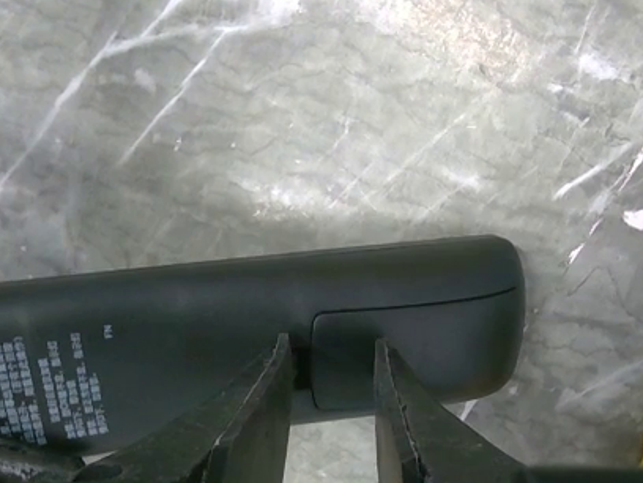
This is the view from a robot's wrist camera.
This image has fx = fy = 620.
Which way along the left-right axis of the frame is the hand from the battery cover seen at (427, 333)?
A. left B. right
A.
In the wrist camera image, does the battery cover seen at (427, 333) need to be moved right or left to be at the remote control seen at (152, 333)?
A. right B. left
B.
Say the robot moves its gripper 20 mm forward in the direction it's pointing. Would the fingertips end up past where they'd be level with the battery cover seen at (427, 333)?
A. Yes B. No
A.
